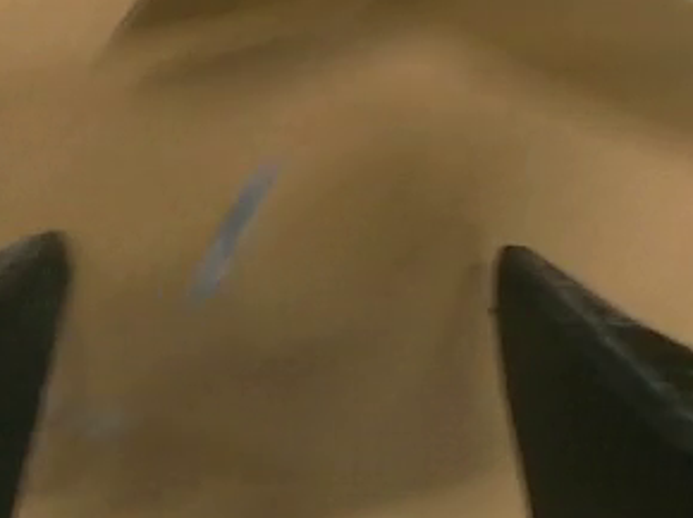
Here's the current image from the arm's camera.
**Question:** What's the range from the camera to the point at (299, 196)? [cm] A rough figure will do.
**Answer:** 16 cm.

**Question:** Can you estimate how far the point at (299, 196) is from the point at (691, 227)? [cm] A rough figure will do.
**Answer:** 7 cm.

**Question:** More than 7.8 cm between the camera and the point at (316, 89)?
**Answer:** Yes.

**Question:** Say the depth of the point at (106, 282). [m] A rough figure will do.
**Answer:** 0.16 m.

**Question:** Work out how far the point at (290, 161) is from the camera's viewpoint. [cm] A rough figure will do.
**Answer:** 15 cm.

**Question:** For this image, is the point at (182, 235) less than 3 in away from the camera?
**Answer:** No.

